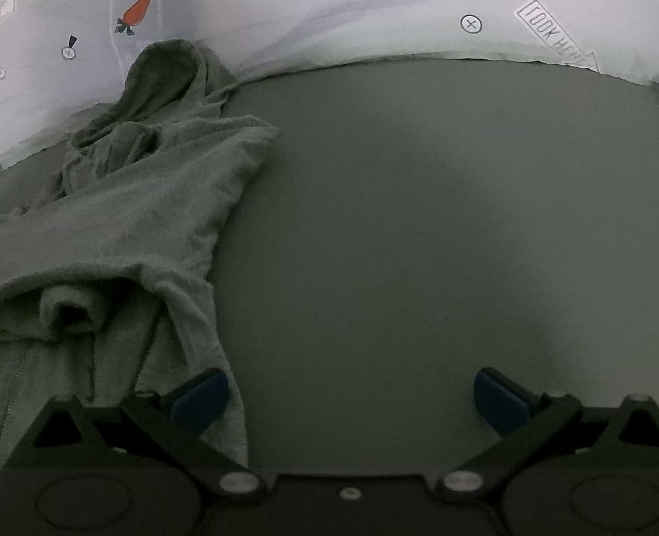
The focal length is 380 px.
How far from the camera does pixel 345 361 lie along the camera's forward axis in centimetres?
17.2

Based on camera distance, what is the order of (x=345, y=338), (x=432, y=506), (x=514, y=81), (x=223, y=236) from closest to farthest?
(x=432, y=506), (x=345, y=338), (x=223, y=236), (x=514, y=81)

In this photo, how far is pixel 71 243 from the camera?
0.208 m

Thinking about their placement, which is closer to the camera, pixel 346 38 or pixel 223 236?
pixel 223 236

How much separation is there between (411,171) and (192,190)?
0.157 meters

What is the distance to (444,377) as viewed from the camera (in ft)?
0.514

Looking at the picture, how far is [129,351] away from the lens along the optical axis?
0.187 m

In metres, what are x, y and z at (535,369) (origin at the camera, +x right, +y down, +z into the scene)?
(0.092, 0.045, 0.149)

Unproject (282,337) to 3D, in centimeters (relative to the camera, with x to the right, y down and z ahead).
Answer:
(-2.3, 3.4, 18.7)

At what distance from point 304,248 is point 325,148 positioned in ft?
0.392

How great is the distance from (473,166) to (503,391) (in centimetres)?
20.1

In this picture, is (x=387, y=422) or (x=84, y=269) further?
(x=84, y=269)

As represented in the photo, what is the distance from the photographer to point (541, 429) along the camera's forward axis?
2.60 inches

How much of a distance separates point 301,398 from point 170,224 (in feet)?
0.468

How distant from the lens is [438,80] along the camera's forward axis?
0.387 metres

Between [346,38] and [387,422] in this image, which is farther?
[346,38]

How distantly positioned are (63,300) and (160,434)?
169mm

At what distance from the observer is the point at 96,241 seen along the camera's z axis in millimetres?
207

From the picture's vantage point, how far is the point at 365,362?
17.0 centimetres

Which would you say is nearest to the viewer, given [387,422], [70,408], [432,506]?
[432,506]

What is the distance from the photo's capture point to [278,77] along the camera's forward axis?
0.474 m

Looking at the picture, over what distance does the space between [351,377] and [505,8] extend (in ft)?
1.669

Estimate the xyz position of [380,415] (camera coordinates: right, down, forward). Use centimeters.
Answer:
(2.1, 6.1, 15.0)
